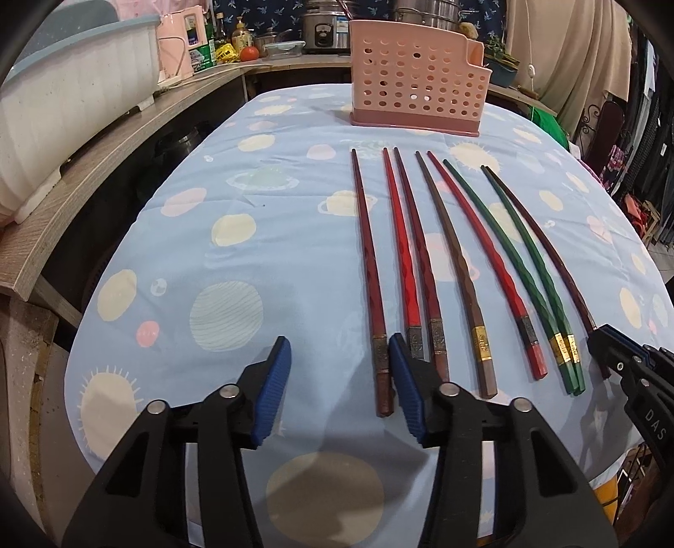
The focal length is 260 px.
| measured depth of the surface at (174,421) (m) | 0.062 |
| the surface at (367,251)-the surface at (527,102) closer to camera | surface at (367,251) |
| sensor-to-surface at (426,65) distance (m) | 0.217 |
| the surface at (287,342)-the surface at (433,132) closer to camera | surface at (287,342) |
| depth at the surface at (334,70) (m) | 0.605 |
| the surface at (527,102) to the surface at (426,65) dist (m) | 0.757 |
